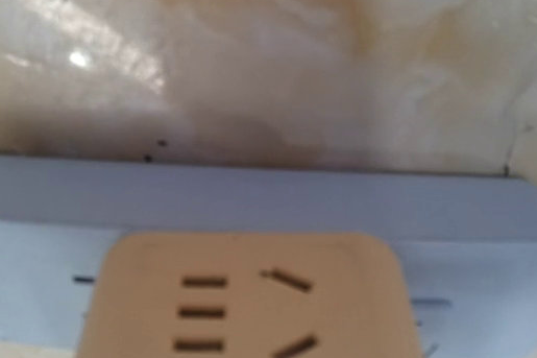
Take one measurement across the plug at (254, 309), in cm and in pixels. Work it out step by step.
Real size ~ 5.2 cm
Edge pixels: (91, 309), (411, 309)
Size in the image = 411 - 91 = 320 px
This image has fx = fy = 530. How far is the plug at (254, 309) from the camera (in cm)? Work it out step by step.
Depth = focal length * real size / size in the image = 530 * 5.2 / 320 = 8.6 cm
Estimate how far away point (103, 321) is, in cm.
7.9
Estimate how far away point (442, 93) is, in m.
0.113
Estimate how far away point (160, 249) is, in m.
0.091
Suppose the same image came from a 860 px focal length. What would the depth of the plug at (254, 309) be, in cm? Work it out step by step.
Depth = focal length * real size / size in the image = 860 * 5.2 / 320 = 14.0 cm
